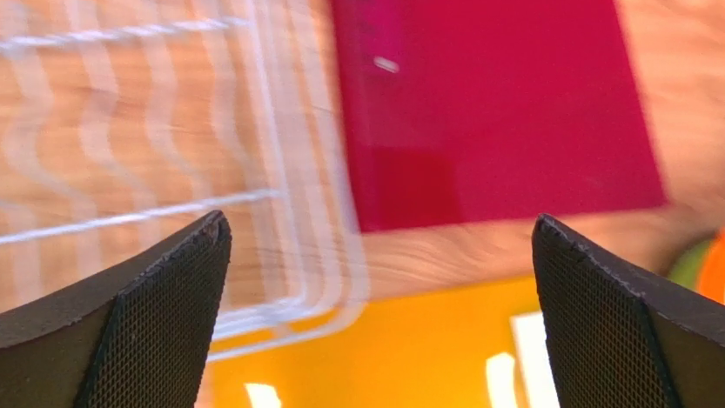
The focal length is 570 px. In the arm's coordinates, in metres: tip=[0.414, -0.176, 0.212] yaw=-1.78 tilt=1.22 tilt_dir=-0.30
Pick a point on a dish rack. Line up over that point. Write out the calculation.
Dish rack: at (79, 137)
Spot straight below the gripper: (293, 296)
Gap right in the picture ≈ -0.132 m
Gap up in the picture ≈ 0.086 m
Picture right, in the arm's axes = (cos(yaw), sin(yaw)) = (cos(-1.78), sin(-1.78)) = (-0.208, -0.978)
Picture up, in the arm's axes = (-sin(yaw), cos(yaw)) = (0.978, -0.208)
Move = gap right × picture right + gap up × picture up = -0.132 × (-0.208, -0.978) + 0.086 × (0.978, -0.208) = (0.112, 0.111) m
Goal = tip + move = (0.414, -0.176) + (0.112, 0.111) = (0.526, -0.065) m
Length of the move = √(0.112² + 0.111²) = 0.158 m
Lined up before the move (within 0.02 m)? 0.158 ≥ 0.02, so no
